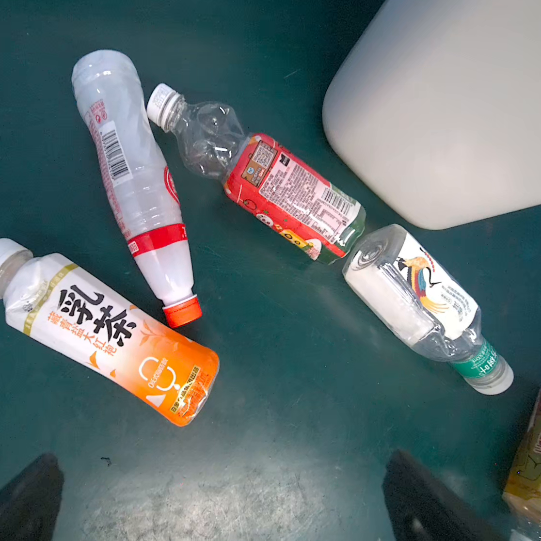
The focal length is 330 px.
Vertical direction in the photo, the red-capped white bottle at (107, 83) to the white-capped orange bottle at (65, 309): down.
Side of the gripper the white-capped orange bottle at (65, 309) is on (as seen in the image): left
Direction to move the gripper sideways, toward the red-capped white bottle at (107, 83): left.
